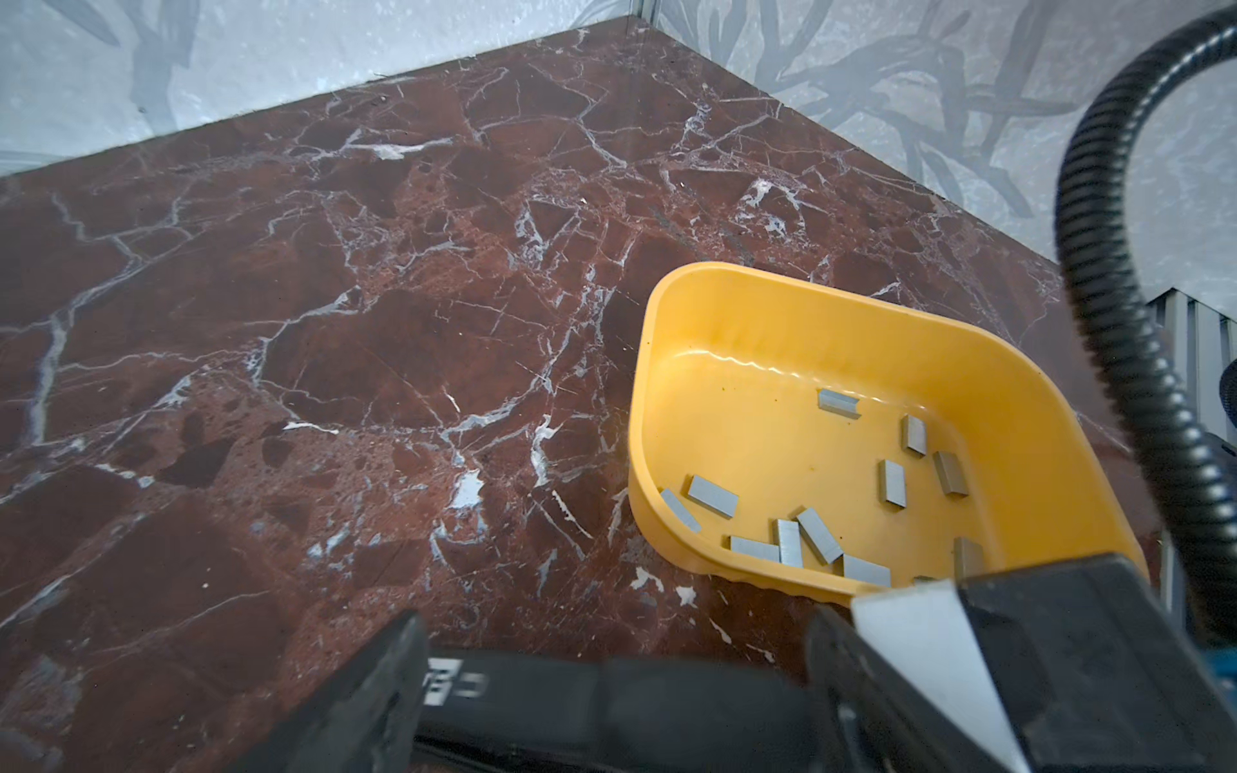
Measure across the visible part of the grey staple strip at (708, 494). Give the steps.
Actual size ~ 2.7 cm
Endpoints: (690, 485), (735, 508)
Apparent size = sqrt((735 - 690)**2 + (508 - 485)**2) = 51 px
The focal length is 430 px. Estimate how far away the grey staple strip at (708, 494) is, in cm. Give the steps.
Depth = focal length * actual size / apparent size = 430 * 2.7 / 51 = 22.8 cm
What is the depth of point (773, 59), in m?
0.59
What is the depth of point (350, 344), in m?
0.26
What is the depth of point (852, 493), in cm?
26.3
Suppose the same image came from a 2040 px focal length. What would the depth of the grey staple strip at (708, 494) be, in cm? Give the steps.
Depth = focal length * actual size / apparent size = 2040 * 2.7 / 51 = 108.0 cm
